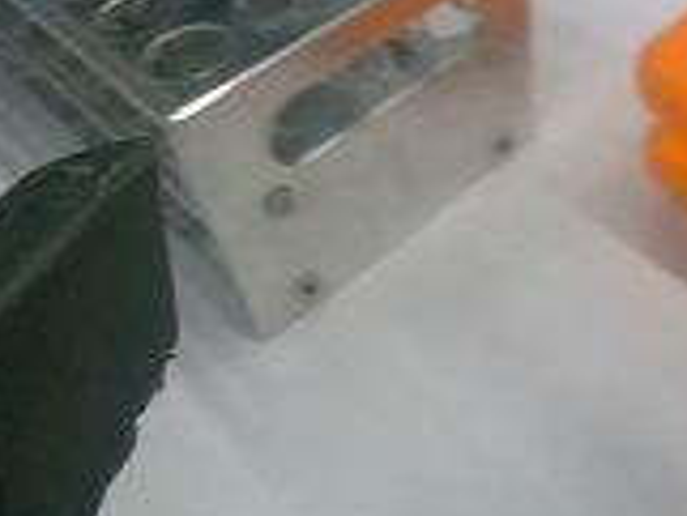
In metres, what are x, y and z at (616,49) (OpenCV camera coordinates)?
(0.089, -0.068, 0.290)

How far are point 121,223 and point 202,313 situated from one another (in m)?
0.17

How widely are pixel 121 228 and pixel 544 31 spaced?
243mm

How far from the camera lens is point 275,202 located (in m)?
0.22

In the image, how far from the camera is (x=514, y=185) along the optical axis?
0.26 meters

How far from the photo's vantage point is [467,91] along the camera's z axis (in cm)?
24.0

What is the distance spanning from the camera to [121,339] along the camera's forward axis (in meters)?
0.09

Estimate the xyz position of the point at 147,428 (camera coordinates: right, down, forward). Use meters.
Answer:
(-0.045, 0.040, 0.232)

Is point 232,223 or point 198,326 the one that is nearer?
point 232,223

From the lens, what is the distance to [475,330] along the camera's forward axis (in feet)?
0.76

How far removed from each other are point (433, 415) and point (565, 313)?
0.04m

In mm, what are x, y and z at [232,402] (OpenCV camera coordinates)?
(-26, 34, 231)

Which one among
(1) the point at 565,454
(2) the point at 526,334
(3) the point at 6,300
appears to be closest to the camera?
(3) the point at 6,300

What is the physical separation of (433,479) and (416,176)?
3.13 inches

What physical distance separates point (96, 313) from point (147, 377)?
0.038 feet

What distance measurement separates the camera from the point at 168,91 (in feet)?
0.64

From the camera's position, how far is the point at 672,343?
0.21 meters

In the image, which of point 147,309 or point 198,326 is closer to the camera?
point 147,309

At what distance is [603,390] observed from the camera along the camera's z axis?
0.692ft

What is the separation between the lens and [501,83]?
0.808ft

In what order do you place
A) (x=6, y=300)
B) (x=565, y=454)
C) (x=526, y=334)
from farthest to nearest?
(x=526, y=334)
(x=565, y=454)
(x=6, y=300)

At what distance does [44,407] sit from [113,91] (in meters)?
0.14
